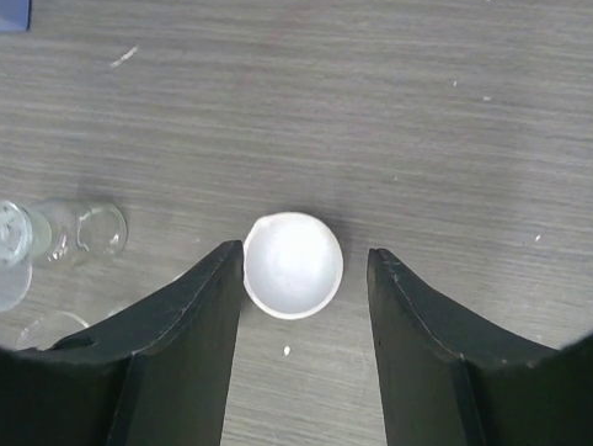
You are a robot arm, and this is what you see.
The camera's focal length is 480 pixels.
> Is it more than 21cm from the camera to the spot at (534,136)?
yes
> What's the depth of the spot at (218,210) in this frame, in cm?
approximately 33.3cm
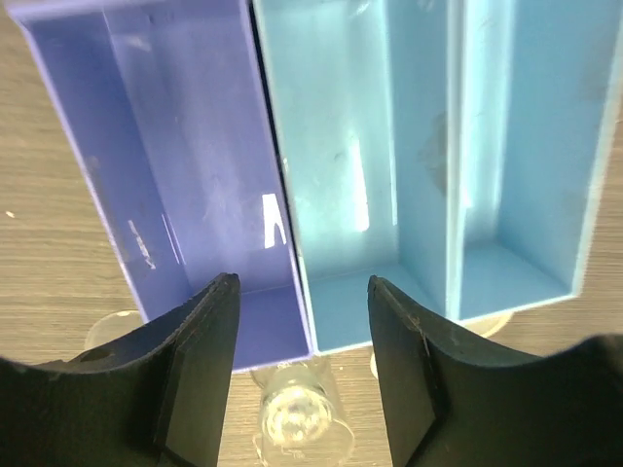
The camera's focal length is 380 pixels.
> Is it more than 40cm from the camera to the spot at (397,75)?
no
> What's the depth of the spot at (372,63) in this frame, in cm?
approximately 21.0cm
